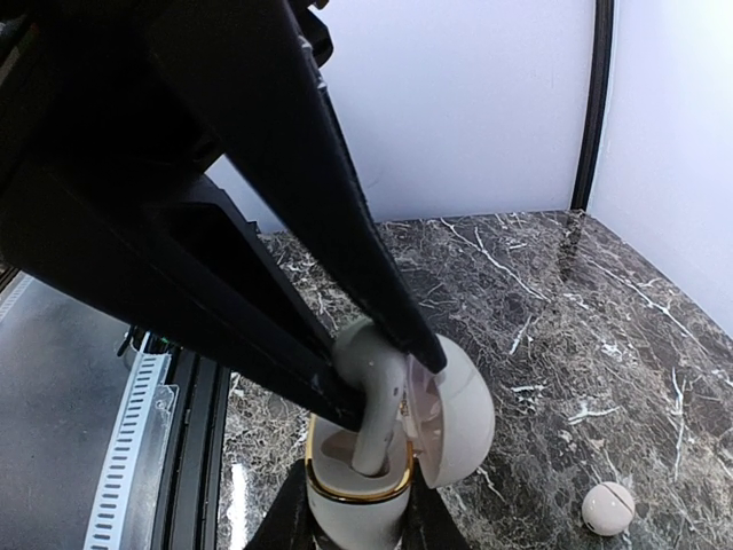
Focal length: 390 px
Which is closest to the camera between the surface at column 546, row 151 and the surface at column 337, row 484? surface at column 337, row 484
Depth-wise, the surface at column 570, row 190 or the surface at column 93, row 499: which comes first? surface at column 93, row 499
Could you estimate how far the surface at column 540, row 314 is from the camera? I need it in millimetres. No need to be exact. Number only. 482
